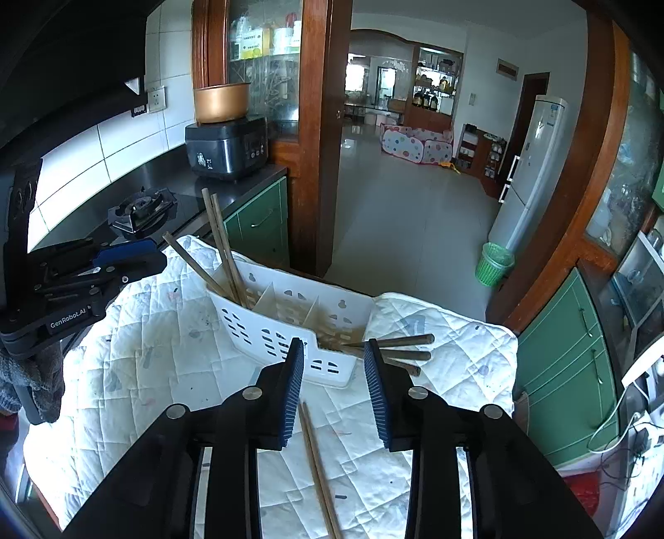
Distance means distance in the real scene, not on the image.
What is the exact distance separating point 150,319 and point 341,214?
76.28 inches

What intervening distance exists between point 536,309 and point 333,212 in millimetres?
1222

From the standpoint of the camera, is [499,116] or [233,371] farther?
[499,116]

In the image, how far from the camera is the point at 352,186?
2.580m

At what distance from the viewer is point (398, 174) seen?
296.2cm

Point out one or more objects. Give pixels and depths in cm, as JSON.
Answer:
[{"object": "white divided utensil caddy", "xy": [290, 327], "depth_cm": 25.6}]

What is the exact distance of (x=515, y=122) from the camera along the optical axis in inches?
100.86

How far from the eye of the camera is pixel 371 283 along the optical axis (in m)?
1.632

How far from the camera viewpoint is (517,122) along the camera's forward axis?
2495 mm

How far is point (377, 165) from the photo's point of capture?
312.8 cm

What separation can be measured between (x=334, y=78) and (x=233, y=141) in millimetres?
488

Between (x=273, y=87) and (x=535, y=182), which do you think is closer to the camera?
(x=273, y=87)

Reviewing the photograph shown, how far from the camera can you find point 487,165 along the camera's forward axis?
3175 millimetres

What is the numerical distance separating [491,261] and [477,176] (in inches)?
106.61

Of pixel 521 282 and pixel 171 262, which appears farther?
pixel 521 282

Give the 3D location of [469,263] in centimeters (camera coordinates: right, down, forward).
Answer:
(110.7, -15.1, 183.3)

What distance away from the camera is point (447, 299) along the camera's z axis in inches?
61.65

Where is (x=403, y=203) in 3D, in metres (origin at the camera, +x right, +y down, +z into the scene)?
(0.726, -0.786, 2.403)
